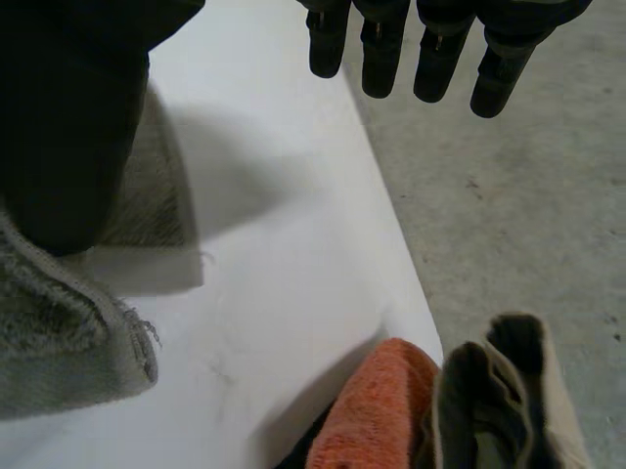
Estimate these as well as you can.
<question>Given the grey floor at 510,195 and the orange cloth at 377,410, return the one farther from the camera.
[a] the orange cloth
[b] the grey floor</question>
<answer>b</answer>
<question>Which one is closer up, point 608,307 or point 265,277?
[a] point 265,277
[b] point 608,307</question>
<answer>a</answer>
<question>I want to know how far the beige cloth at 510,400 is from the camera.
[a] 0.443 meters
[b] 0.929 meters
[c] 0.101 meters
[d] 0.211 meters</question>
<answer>d</answer>
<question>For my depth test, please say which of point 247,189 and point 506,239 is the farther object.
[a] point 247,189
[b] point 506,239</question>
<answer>b</answer>
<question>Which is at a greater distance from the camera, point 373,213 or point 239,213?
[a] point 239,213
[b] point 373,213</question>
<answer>b</answer>
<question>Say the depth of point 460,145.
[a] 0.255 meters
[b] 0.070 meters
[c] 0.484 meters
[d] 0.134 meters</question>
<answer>c</answer>
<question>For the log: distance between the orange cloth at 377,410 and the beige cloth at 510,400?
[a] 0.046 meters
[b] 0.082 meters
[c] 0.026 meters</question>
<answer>b</answer>
